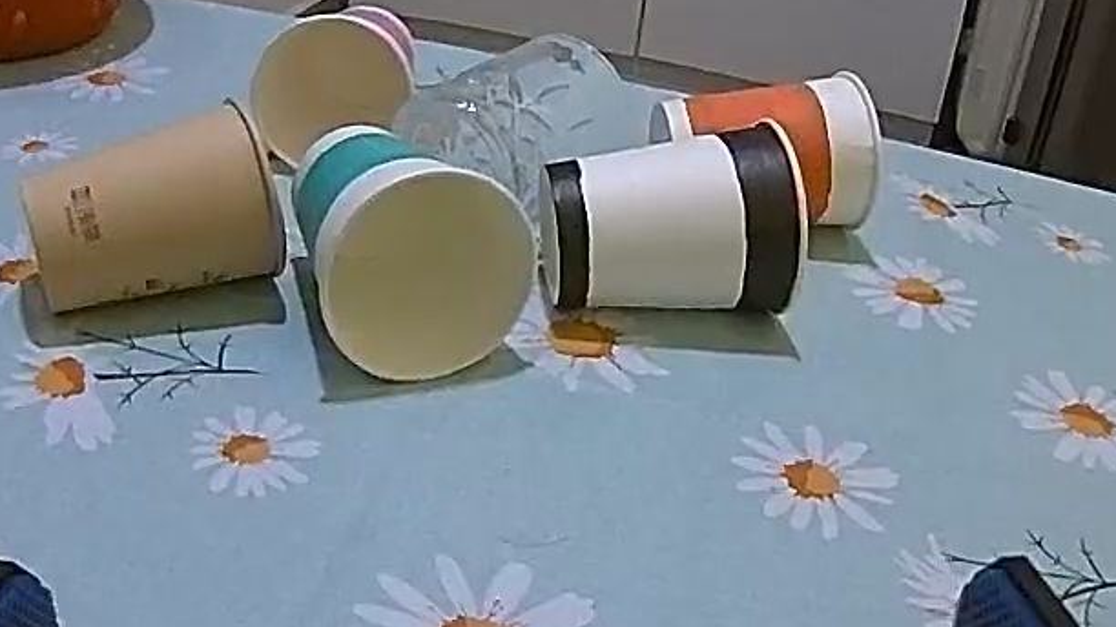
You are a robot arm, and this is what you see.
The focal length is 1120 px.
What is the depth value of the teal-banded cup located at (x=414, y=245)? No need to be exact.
about 361 mm
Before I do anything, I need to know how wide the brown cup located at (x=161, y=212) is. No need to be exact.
about 57 mm
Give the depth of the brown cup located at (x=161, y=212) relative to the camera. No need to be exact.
about 378 mm
